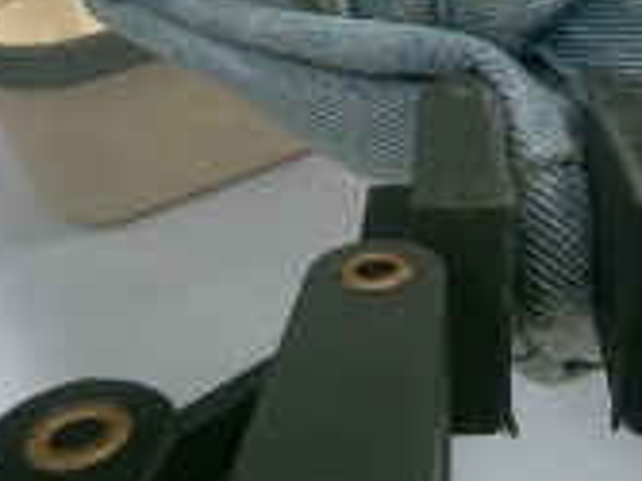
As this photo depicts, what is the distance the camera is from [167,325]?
12.31 inches

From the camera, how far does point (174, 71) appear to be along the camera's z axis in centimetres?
29.7

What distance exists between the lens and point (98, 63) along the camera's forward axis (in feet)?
0.921

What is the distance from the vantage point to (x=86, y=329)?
1.033 feet

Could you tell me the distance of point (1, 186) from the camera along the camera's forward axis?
366 mm

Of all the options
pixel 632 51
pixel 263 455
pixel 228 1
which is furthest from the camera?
pixel 228 1

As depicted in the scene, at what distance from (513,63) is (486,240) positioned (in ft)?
0.128

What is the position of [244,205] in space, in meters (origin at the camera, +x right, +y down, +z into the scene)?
(-0.029, -0.014, 0.349)

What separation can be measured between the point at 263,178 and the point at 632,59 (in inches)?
10.34

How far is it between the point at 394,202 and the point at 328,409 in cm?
4.1

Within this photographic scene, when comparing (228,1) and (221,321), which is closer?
(228,1)

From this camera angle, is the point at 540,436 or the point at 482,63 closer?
the point at 482,63

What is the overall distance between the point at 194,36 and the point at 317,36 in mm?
26

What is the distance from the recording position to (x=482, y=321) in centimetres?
8.2

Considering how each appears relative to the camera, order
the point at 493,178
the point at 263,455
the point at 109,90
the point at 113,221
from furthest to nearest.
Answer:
1. the point at 113,221
2. the point at 109,90
3. the point at 493,178
4. the point at 263,455

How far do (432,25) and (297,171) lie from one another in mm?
245

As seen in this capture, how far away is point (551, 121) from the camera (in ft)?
0.333

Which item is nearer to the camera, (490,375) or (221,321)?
(490,375)

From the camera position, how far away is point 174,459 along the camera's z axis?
65 mm

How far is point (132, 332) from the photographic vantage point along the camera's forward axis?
12.30 inches

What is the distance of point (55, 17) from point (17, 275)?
165mm

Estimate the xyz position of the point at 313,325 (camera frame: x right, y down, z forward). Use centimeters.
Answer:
(0.0, 0.7, 6.9)

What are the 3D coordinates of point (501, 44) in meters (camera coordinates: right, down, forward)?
(0.025, -0.028, 0.114)
